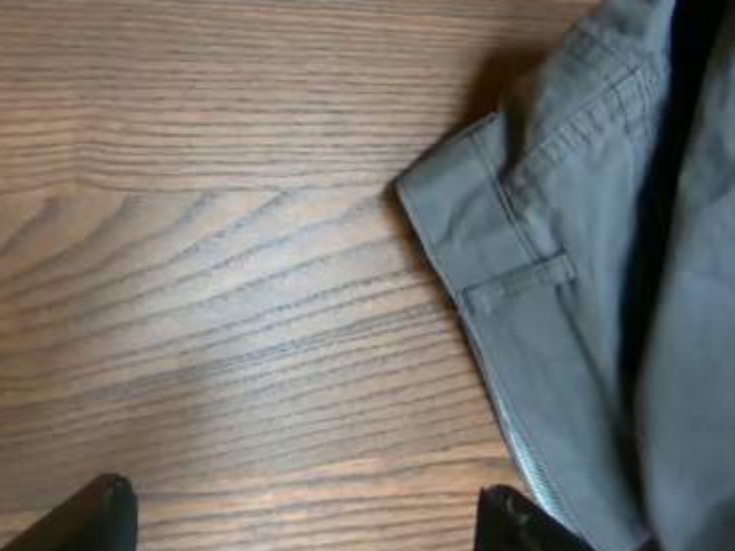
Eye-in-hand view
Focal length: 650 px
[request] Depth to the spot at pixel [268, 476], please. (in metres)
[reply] Around 0.268 m.
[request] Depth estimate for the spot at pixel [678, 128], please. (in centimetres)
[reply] Around 26.8 cm.
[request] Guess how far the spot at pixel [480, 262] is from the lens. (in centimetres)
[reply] Around 28.2 cm.
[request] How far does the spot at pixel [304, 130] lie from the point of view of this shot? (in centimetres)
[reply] Around 28.4 cm.
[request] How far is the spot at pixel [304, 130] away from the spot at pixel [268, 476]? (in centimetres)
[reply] Around 14.9 cm.
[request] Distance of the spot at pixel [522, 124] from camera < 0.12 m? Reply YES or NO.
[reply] NO.
